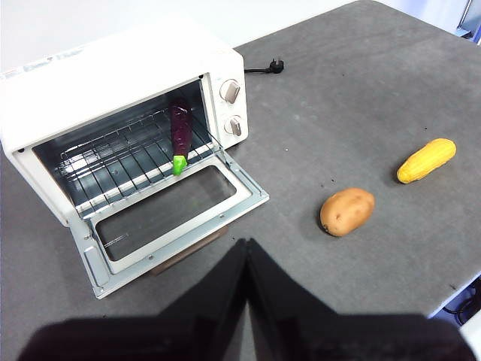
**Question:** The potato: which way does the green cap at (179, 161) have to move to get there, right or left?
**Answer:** Right

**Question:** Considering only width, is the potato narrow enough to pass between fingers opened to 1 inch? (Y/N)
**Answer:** N

